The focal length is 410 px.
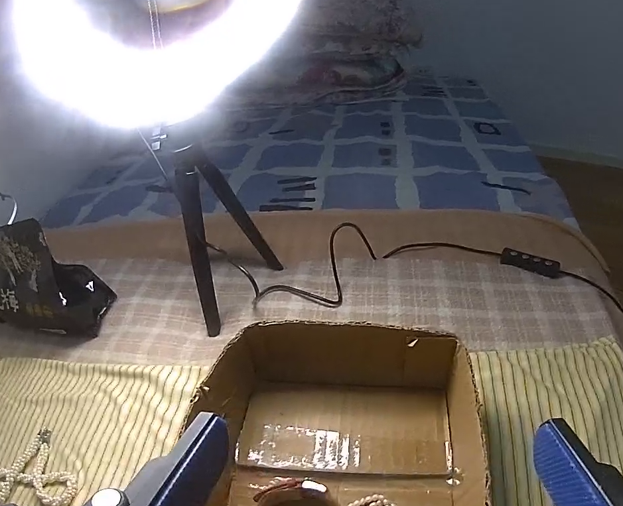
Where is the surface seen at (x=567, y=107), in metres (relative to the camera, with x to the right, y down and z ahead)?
(0.995, -0.629, 1.341)

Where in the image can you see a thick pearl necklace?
[26,478]

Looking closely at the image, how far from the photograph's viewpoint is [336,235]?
498 millimetres

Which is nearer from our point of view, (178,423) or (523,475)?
(523,475)

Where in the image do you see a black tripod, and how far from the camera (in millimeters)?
[196, 246], 378 millimeters

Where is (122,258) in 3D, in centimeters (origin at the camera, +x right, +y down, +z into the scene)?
(-26.0, 0.2, 51.7)

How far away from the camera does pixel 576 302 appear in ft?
1.165

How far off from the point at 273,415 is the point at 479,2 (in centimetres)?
150.2

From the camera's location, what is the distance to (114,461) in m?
0.276

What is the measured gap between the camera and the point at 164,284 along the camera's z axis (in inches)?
18.07

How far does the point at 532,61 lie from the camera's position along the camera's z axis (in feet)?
4.179

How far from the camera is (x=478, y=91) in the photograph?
3.793 ft

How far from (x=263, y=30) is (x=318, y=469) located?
0.316m

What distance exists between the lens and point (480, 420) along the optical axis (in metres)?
0.209

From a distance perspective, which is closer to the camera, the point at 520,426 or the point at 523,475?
the point at 523,475

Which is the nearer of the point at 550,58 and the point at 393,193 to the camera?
the point at 393,193

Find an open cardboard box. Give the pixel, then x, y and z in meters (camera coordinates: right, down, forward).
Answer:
(474, 438), at (0.094, 0.109, 0.208)

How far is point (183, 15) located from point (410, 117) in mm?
749

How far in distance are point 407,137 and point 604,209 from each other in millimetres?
855

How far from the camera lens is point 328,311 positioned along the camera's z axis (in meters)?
0.392

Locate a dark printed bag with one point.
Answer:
(23,279)
